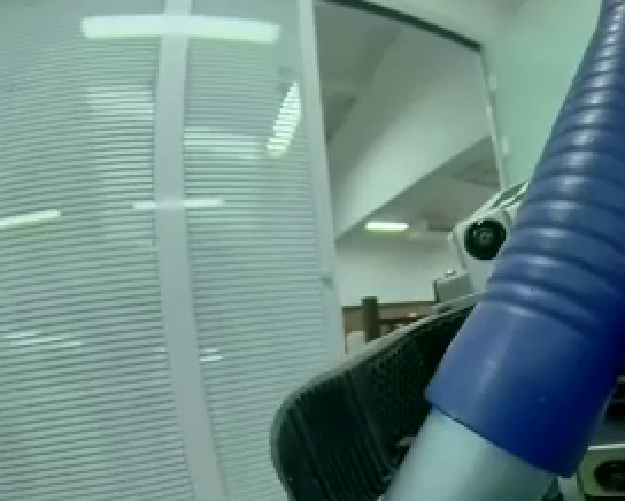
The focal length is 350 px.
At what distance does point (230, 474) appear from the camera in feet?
2.939

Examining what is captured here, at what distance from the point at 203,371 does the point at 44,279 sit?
0.531m

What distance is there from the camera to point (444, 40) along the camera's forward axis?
170.5 centimetres

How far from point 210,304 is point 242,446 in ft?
1.459

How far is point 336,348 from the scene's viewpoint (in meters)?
1.102

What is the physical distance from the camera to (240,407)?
37.80 inches

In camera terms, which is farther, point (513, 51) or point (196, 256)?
point (513, 51)

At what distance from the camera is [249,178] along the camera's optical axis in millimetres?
1140

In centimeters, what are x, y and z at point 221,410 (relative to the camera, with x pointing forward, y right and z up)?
(94.2, -28.1, -45.8)

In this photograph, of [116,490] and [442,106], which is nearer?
[116,490]

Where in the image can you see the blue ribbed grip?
(587, 230)

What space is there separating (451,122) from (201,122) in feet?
6.546

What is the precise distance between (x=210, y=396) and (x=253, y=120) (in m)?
0.893

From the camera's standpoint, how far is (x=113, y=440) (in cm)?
82.6

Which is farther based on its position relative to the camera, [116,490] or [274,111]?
[274,111]

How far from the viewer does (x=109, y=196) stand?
0.995 meters

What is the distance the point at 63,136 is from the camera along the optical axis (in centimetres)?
99.3

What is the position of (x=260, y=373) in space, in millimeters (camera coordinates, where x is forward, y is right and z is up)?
(1005, -164, -366)
